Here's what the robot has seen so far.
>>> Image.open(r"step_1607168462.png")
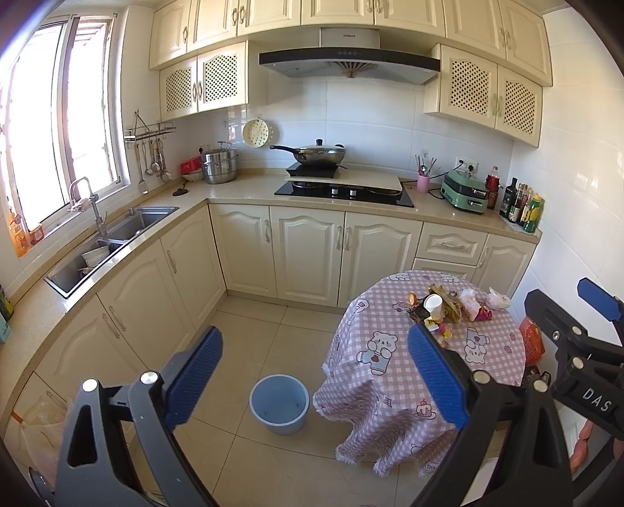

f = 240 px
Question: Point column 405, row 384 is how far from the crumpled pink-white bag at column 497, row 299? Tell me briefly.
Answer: 46 cm

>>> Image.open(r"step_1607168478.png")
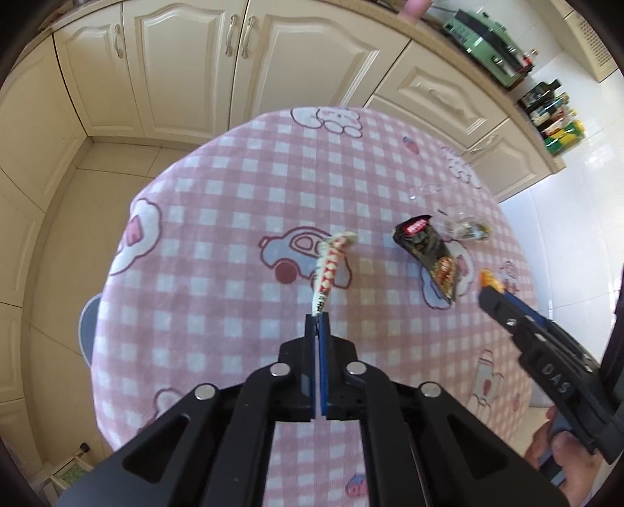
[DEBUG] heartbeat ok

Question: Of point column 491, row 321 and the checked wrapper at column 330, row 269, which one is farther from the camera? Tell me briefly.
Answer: Farther: point column 491, row 321

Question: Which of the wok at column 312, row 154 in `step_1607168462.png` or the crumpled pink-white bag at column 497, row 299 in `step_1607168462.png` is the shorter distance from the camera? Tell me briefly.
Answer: Pretty sure it's the crumpled pink-white bag.

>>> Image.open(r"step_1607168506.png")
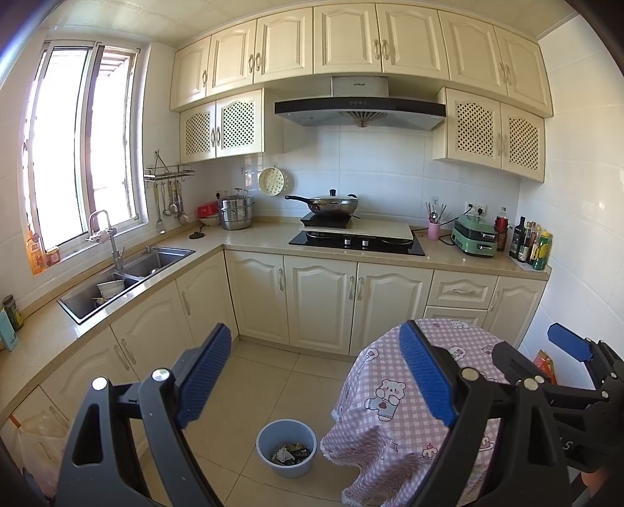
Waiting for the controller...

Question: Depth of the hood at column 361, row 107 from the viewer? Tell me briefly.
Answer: The depth is 99 cm.

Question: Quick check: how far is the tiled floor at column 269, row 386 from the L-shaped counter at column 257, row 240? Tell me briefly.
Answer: I'd say 92 cm.

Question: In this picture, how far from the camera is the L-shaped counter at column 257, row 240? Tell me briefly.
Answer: 145 cm.

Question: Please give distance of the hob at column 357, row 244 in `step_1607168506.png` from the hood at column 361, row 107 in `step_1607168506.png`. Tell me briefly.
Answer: Just about 73 cm.

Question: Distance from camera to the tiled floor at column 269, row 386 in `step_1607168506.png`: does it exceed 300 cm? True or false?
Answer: false

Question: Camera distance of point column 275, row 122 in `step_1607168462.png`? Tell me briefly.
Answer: Approximately 150 cm.

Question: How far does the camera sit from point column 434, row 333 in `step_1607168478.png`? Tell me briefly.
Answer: Looks like 19 cm.

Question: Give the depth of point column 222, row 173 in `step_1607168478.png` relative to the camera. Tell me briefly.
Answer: Depth: 16 cm.

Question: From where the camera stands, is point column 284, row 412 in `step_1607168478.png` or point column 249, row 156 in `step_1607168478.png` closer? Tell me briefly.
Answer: Should be point column 284, row 412 in `step_1607168478.png`.

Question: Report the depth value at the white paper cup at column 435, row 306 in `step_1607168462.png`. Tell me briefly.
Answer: Depth: 57 cm.

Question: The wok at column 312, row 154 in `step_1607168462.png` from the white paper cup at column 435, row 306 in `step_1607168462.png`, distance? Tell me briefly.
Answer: Straight line: 103 cm.

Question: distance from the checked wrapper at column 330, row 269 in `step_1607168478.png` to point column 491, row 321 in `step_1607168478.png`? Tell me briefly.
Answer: 23 cm or so.

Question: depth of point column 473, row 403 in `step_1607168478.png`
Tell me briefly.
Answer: Point column 473, row 403 in `step_1607168478.png` sits about 19 cm away.

